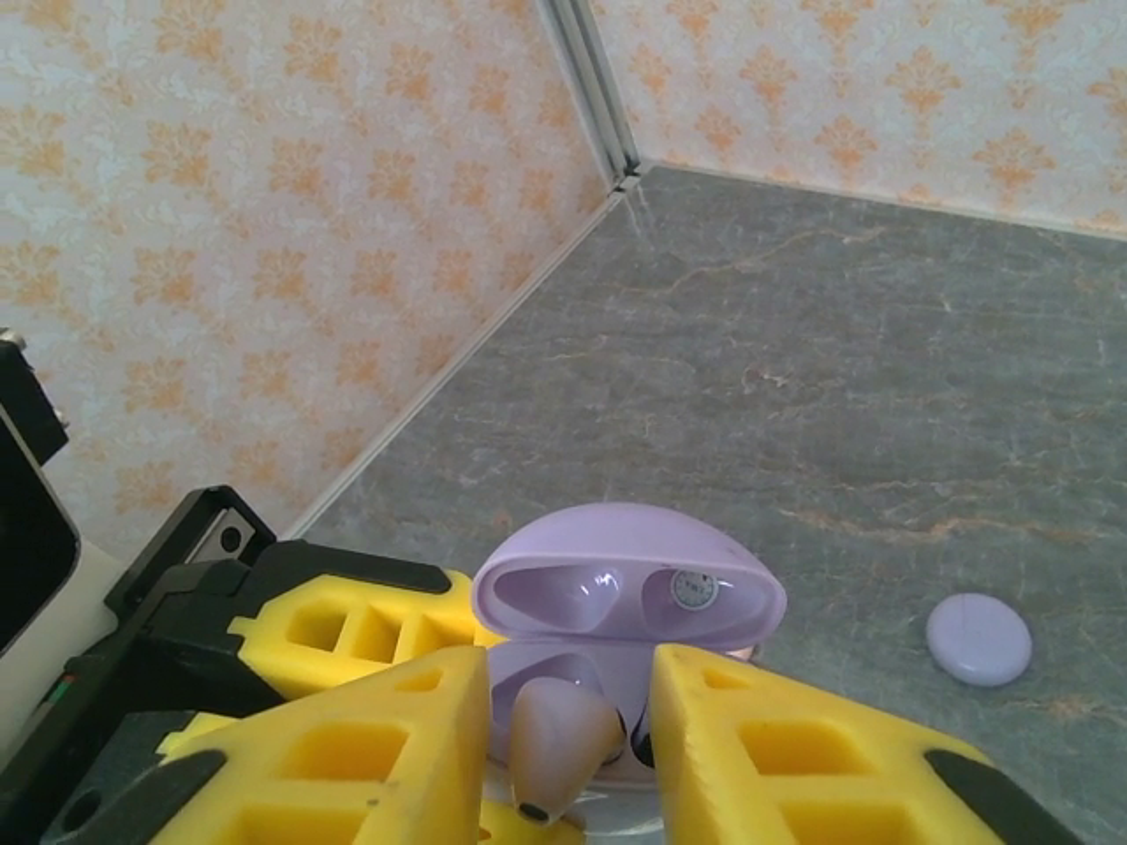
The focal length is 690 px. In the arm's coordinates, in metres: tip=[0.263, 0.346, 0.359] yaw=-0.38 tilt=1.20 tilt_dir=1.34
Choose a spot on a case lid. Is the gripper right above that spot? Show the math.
Case lid: pixel (629, 590)
Where the gripper would land: (591, 692)
Offset right in the picture ≈ 0.008 m
Offset up in the picture ≈ 0.013 m
Picture right, in the arm's axes = (cos(yaw), sin(yaw)) = (cos(-0.38), sin(-0.38)) = (0.929, -0.371)
Picture up, in the arm's axes = (-sin(yaw), cos(yaw)) = (0.371, 0.929)
Move = offset right × picture right + offset up × picture up = 0.008 × (0.929, -0.371) + 0.013 × (0.371, 0.929) = (0.012, 0.009) m
Target = tip + move = (0.263, 0.346) + (0.012, 0.009) = (0.275, 0.355) m
Length of the move = √(0.012² + 0.009²) = 0.015 m
Lined up (within 0.02 m)? 0.015 < 0.02, so yes
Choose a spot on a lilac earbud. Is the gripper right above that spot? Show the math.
Lilac earbud: pixel (564, 740)
Where the gripper would land: (591, 692)
Offset right in the picture ≈ -0.004 m
Offset up in the picture ≈ -0.007 m
Picture right, in the arm's axes = (cos(yaw), sin(yaw)) = (cos(-0.38), sin(-0.38)) = (0.929, -0.371)
Picture up, in the arm's axes = (-sin(yaw), cos(yaw)) = (0.371, 0.929)
Move = offset right × picture right + offset up × picture up = -0.004 × (0.929, -0.371) + (-0.007) × (0.371, 0.929) = (-0.006, -0.005) m
Target = tip + move = (0.263, 0.346) + (-0.006, -0.005) = (0.257, 0.341) m
Length of the move = √((-0.006)² + (-0.005)²) = 0.008 m
Lined up (within 0.02 m)? 0.008 < 0.02, so yes
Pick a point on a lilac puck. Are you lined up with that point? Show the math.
Lilac puck: pixel (979, 638)
Where the gripper would land: (591, 692)
Offset right in the picture ≈ 0.108 m
Offset up in the picture ≈ 0.116 m
Picture right, in the arm's axes = (cos(yaw), sin(yaw)) = (cos(-0.38), sin(-0.38)) = (0.929, -0.371)
Picture up, in the arm's axes = (-sin(yaw), cos(yaw)) = (0.371, 0.929)
Move = offset right × picture right + offset up × picture up = 0.108 × (0.929, -0.371) + 0.116 × (0.371, 0.929) = (0.143, 0.068) m
Target = tip + move = (0.263, 0.346) + (0.143, 0.068) = (0.406, 0.414) m
Length of the move = √(0.143² + 0.068²) = 0.158 m
Lined up (within 0.02 m)? 0.158 ≥ 0.02, so no
